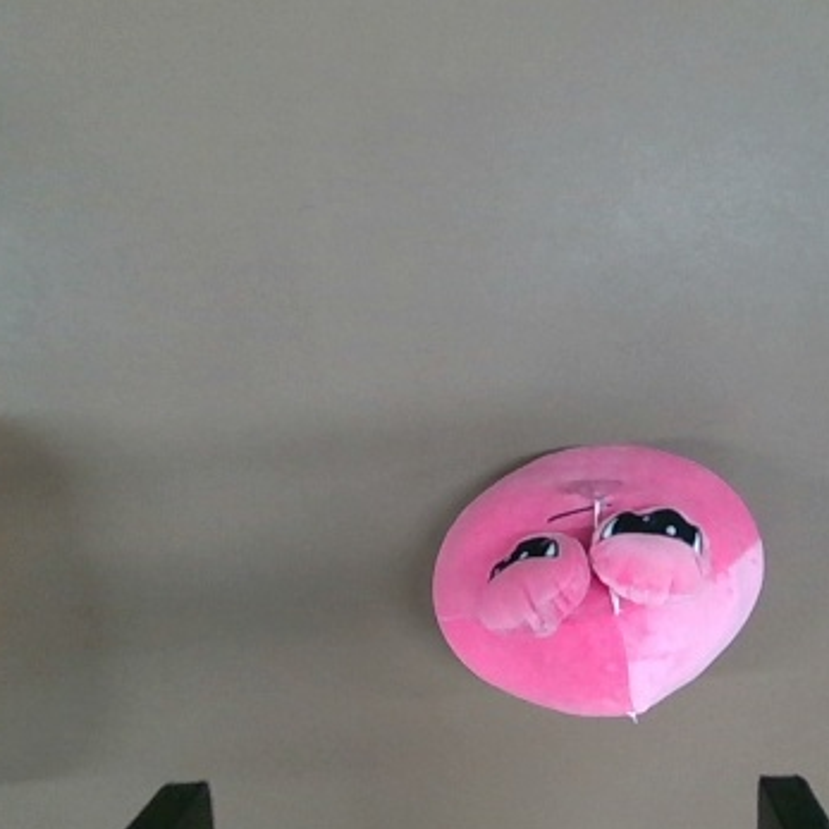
Robot, is the toy at (600, 574) under 0.6 m from your finger tips? Write 1 for yes and 0 for no.
Answer: 1
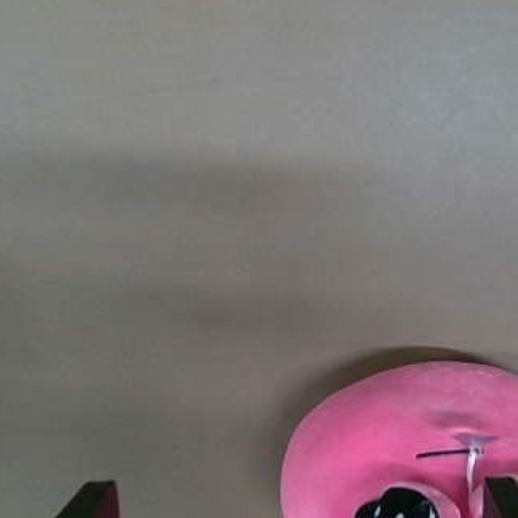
Robot, is the toy at (443, 496) under 0.29 m from your finger tips? Write 1 for yes and 0 for no.
Answer: 1
